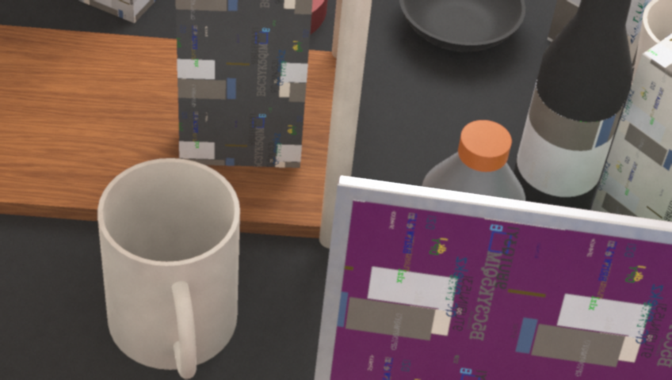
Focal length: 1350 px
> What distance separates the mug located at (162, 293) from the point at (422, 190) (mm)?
about 196 millimeters
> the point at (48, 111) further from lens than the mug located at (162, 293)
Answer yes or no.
yes
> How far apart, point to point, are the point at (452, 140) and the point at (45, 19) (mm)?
about 342 millimeters
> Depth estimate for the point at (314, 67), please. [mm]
about 1051 millimeters
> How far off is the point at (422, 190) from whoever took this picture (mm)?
about 702 millimeters
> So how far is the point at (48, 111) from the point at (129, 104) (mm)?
about 60 millimeters
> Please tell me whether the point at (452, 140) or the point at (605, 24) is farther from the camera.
the point at (452, 140)
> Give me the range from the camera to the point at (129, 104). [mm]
about 1010 millimeters
